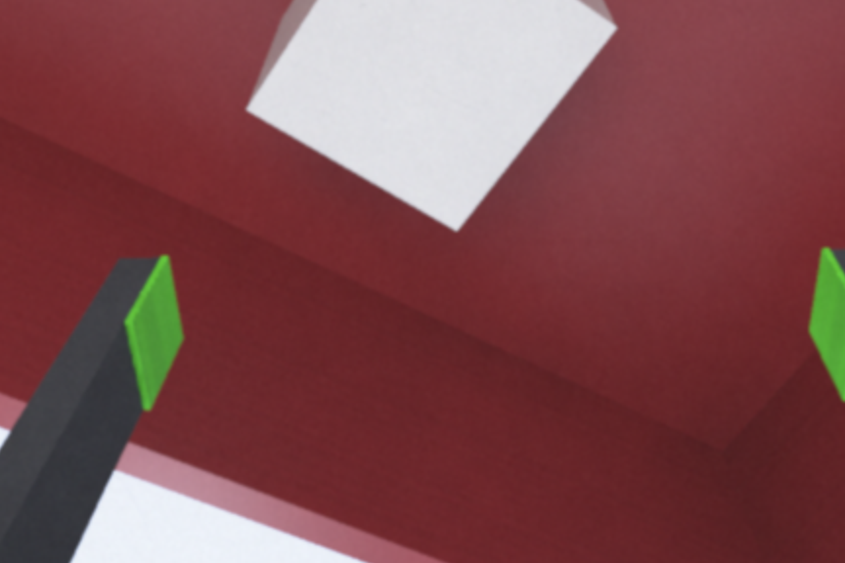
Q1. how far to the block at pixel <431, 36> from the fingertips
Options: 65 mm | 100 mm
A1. 65 mm

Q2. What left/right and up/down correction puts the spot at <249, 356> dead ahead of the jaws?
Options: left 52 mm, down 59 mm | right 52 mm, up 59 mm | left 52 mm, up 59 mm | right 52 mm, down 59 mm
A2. left 52 mm, down 59 mm

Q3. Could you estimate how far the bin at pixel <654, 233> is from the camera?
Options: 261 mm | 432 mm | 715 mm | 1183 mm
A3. 261 mm

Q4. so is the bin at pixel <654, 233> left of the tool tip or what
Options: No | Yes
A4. No

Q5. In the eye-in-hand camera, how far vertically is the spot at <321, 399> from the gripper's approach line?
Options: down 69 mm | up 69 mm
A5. down 69 mm

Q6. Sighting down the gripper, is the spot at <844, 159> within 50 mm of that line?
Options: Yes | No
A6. No

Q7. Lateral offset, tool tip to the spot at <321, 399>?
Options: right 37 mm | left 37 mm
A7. left 37 mm

